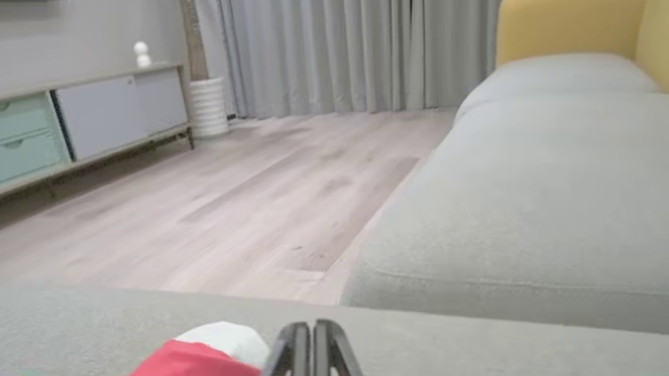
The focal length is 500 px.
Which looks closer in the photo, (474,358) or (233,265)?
(474,358)

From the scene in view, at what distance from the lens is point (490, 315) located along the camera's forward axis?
0.490 metres

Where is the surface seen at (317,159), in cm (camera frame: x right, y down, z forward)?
(-8.6, -13.1, 250.5)

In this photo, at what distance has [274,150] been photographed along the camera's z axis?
2852 mm

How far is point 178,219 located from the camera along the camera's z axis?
1848 millimetres

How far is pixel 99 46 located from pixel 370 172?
68.05 inches

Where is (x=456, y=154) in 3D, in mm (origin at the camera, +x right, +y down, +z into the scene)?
(207, -53, 894)

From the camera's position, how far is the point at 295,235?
158.1 centimetres

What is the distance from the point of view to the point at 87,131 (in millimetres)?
2335

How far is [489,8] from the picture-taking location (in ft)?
11.073

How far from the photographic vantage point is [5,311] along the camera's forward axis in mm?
446

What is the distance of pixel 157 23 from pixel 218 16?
0.700 m

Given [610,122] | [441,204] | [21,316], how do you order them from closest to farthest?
1. [21,316]
2. [441,204]
3. [610,122]

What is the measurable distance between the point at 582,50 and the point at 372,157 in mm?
1050

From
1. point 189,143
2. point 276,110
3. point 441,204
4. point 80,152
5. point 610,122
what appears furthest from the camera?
point 276,110

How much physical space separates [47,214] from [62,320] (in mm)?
1951

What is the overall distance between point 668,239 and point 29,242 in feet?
6.380

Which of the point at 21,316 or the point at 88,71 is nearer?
the point at 21,316

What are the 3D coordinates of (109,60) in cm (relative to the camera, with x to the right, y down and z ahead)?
(-125.8, -70.1, 290.4)

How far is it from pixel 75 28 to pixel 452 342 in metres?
2.914

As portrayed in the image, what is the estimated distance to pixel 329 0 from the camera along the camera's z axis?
144.61 inches

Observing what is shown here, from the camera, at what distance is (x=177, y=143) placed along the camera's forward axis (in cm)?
335.9

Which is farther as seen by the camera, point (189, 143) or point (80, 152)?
point (189, 143)
